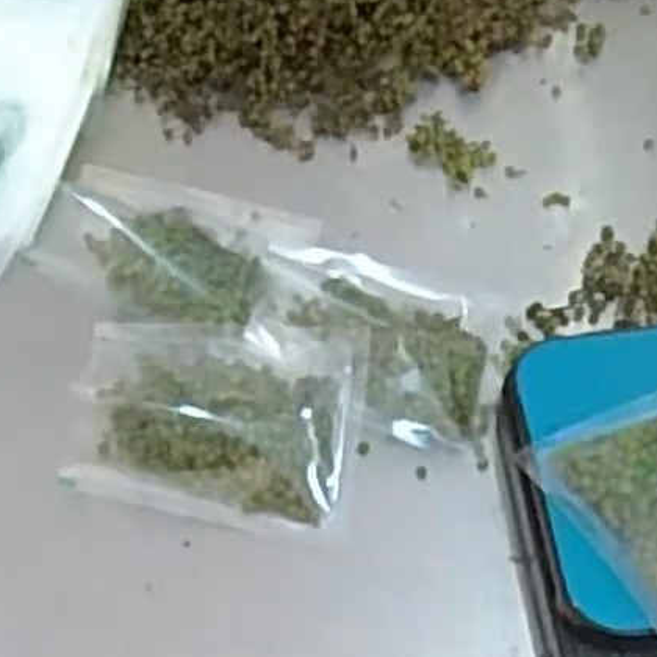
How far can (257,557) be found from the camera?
1.812 ft

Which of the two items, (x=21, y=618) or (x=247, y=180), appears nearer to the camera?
(x=21, y=618)

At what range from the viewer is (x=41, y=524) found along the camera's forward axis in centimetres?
56.5

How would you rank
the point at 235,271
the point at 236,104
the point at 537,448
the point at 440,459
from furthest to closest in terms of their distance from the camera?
the point at 236,104
the point at 235,271
the point at 440,459
the point at 537,448

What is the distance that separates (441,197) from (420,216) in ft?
0.066

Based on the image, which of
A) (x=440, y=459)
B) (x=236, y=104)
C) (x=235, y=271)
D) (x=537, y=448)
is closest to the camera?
(x=537, y=448)

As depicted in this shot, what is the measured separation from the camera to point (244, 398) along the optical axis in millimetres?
576

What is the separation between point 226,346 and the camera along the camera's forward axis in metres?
0.602

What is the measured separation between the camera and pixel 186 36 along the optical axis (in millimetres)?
741

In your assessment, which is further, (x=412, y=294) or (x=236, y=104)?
(x=236, y=104)

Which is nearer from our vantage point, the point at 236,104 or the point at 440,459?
the point at 440,459

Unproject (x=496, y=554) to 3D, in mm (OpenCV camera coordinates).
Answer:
(77, 103, 545)

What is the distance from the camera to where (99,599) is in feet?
1.785

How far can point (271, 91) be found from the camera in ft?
2.389

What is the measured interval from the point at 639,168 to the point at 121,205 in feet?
0.971

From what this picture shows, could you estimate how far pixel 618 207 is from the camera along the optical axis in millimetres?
667

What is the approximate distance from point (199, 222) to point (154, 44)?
0.491 ft

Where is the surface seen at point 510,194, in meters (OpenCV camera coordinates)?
(0.105, -0.077, 0.679)

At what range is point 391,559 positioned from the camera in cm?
55.1

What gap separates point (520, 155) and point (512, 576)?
0.264 meters

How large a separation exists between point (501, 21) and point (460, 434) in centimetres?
29.5

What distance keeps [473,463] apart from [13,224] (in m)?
0.292

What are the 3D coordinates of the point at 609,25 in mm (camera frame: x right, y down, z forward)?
(181, -195, 753)
